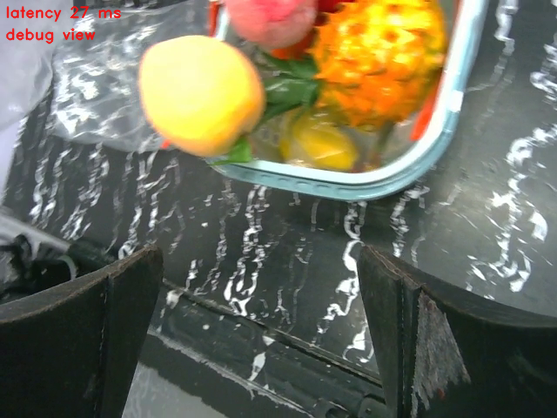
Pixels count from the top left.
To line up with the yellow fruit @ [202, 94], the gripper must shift left.
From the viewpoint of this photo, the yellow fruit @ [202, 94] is 8 inches away.
